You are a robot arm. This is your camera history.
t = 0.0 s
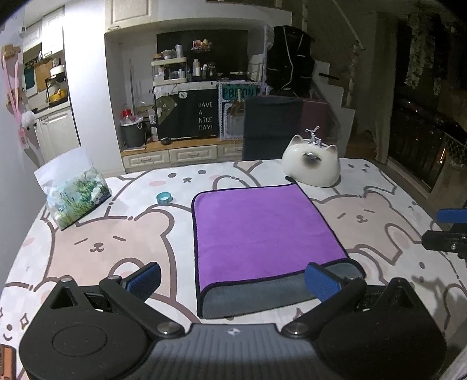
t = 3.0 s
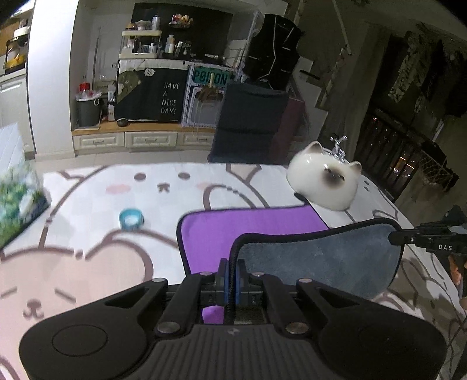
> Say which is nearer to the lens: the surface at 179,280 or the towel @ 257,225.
surface at 179,280
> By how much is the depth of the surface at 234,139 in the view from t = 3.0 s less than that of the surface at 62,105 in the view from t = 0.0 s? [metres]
0.3
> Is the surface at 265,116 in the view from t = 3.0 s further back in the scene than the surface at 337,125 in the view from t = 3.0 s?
Nope.
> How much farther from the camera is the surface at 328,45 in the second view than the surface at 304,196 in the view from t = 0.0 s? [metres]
1.0
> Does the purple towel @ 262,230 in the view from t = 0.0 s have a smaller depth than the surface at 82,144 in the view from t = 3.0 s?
Yep.
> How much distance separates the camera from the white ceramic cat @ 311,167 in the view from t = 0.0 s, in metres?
0.6
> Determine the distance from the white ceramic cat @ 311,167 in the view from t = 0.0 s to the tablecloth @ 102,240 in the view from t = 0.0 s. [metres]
0.6
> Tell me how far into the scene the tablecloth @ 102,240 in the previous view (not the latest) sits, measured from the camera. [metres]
0.4
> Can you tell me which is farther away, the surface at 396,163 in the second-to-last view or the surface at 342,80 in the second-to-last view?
surface at 396,163 in the second-to-last view
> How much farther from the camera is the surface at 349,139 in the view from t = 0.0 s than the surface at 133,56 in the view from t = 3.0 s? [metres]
1.2
